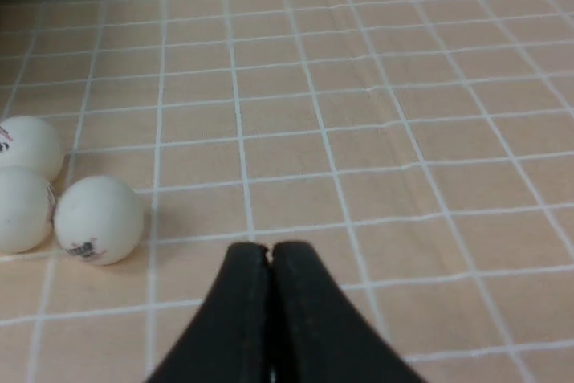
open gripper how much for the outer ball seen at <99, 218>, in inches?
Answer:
1.6
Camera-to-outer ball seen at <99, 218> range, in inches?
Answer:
12.6
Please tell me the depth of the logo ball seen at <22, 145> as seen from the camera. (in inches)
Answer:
14.4
